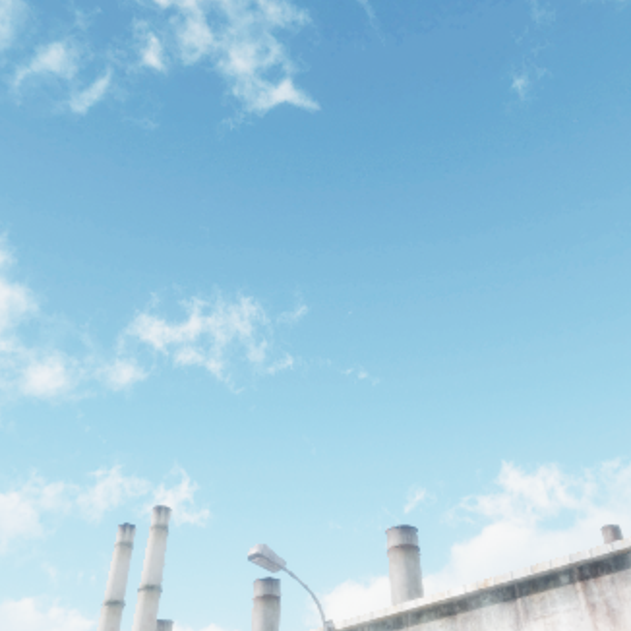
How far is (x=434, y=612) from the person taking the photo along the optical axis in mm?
17948

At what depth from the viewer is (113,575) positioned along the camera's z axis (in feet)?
237

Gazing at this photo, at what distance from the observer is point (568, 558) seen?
1528 centimetres

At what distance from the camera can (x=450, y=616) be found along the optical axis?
1753 cm

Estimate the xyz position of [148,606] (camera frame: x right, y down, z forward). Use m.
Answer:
(-16.37, 29.52, 65.50)

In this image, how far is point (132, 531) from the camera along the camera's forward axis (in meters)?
75.9

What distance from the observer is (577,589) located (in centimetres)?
1520

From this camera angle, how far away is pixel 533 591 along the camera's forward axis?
52.6 feet

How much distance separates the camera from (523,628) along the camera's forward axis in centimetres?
1583

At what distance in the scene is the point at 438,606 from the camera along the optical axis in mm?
17931
